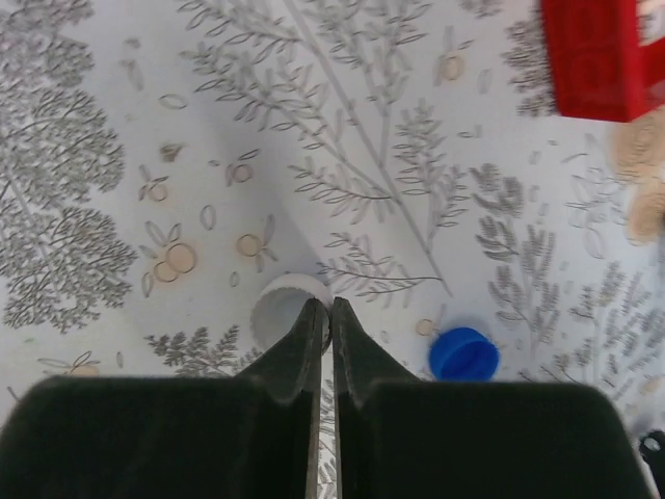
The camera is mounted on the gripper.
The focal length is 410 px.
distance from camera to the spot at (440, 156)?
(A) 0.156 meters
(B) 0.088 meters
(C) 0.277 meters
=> A
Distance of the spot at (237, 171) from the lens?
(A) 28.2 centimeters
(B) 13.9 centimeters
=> B
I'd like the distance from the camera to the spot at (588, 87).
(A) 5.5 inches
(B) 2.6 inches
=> A
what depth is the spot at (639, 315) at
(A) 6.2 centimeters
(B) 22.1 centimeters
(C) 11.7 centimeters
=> B
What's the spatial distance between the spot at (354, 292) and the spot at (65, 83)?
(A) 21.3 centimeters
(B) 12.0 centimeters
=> B
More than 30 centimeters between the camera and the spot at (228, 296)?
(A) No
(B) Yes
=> A
